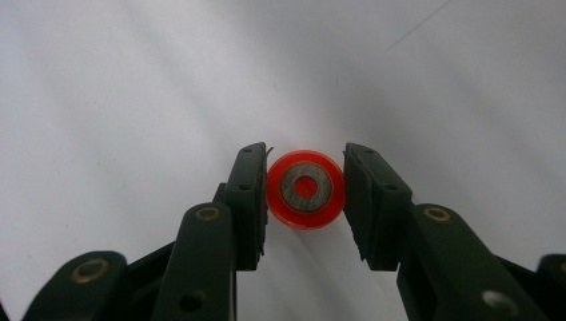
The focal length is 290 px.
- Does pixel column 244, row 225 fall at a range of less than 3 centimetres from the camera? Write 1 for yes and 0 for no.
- 0
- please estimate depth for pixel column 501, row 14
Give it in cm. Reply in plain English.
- Looks like 13.9 centimetres.
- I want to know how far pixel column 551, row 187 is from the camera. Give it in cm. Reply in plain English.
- The depth is 12.5 centimetres.
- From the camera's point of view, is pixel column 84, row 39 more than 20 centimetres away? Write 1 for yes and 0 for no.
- 0
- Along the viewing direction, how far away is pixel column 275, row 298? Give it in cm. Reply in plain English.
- The camera is 12.4 centimetres from pixel column 275, row 298.
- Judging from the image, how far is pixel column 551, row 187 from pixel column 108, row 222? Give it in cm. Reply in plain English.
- Roughly 19.8 centimetres.
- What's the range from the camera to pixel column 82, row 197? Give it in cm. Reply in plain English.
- Depth: 13.6 centimetres.
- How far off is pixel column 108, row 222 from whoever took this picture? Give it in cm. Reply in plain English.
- Roughly 13.3 centimetres.
